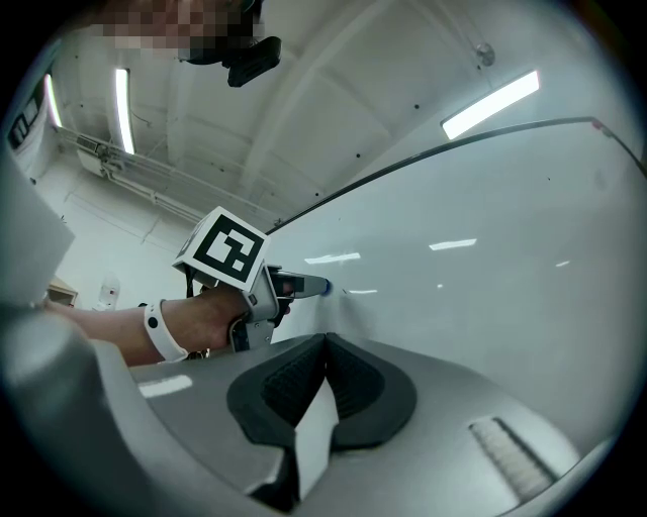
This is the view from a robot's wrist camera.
> Kindly provide the distance between the spot at pixel (297, 259) and the spot at pixel (314, 177). Measure in millimeters. Leave out the unit.
2483
> What distance is the spot at pixel (308, 193) from the camera at? Measure in millimeters. Leave out the unit.
2727
> If I'm looking through this camera, how far away is the spot at pixel (379, 283)? Measure in millimeters. Leave out the unit.
217
> How far is the spot at pixel (308, 193) located from the spot at pixel (379, 194)? Measure in millimeters. Leave out the unit.
2701
> Out of the spot at pixel (262, 167) and the spot at pixel (379, 194), which one is the farther away?
spot at pixel (262, 167)
